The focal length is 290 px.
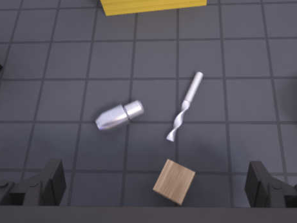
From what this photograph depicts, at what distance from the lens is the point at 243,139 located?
0.22 metres

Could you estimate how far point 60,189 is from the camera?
0.17 metres

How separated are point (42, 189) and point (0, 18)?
210mm

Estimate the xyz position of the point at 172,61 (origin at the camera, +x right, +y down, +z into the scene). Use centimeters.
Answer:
(2.1, -4.3, 24.9)

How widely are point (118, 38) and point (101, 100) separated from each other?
0.06 metres

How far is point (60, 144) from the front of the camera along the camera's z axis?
9.20 inches

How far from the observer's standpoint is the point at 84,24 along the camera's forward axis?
0.27 metres

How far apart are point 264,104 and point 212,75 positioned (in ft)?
0.16

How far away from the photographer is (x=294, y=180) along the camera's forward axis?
203mm

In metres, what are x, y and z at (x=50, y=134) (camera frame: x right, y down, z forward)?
(-0.079, 0.018, 0.238)

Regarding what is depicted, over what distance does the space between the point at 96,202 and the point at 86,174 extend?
0.02 meters

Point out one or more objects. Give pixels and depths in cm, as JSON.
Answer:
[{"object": "block", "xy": [174, 182], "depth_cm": 19.7}, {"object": "plug", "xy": [118, 117], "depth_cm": 21.8}]

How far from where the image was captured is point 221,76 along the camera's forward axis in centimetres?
23.8

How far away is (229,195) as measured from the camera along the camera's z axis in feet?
0.67

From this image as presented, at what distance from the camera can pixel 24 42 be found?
0.27 meters
